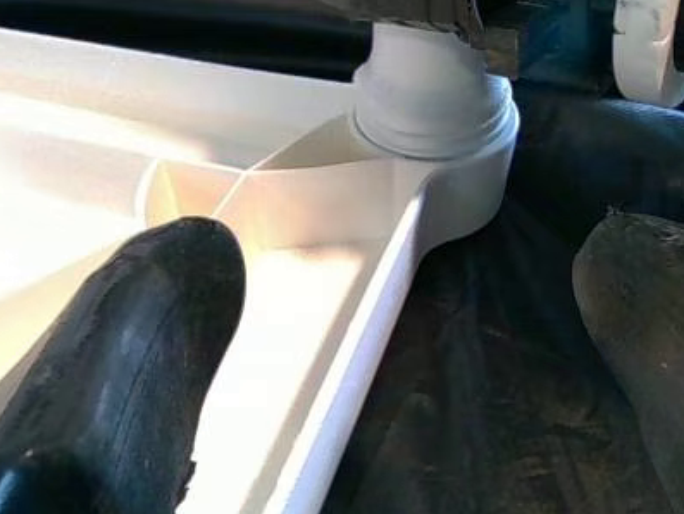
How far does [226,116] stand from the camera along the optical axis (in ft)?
0.794

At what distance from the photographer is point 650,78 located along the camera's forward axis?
137 millimetres

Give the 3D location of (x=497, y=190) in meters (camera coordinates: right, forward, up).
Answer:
(0.050, 0.223, 0.021)

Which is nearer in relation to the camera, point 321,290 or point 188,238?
point 188,238

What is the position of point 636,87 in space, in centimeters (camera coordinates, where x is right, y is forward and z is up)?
(6.1, 14.2, 3.5)

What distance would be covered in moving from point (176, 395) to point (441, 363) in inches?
5.40

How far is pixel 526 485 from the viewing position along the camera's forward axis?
17.6 cm

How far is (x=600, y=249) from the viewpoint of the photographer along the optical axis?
0.096 meters

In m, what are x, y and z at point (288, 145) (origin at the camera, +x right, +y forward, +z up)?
(-0.016, 0.215, 0.034)

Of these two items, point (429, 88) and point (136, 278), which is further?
point (429, 88)

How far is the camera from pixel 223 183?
0.193 metres

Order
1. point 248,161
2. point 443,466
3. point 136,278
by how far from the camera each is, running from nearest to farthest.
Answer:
point 136,278
point 443,466
point 248,161

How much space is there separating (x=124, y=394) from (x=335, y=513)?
12.3 cm

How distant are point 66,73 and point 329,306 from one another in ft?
0.449

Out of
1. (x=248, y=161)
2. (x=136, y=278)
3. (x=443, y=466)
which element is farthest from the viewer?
(x=248, y=161)

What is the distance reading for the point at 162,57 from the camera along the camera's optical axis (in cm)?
23.9

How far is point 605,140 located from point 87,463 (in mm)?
218

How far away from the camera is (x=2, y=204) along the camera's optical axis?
0.792ft

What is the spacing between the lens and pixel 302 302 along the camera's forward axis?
0.207 meters

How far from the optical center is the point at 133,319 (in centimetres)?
7.0

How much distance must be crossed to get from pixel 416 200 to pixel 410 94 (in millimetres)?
31

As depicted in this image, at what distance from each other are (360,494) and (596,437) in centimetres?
6.3

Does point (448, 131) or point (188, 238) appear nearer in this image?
point (188, 238)
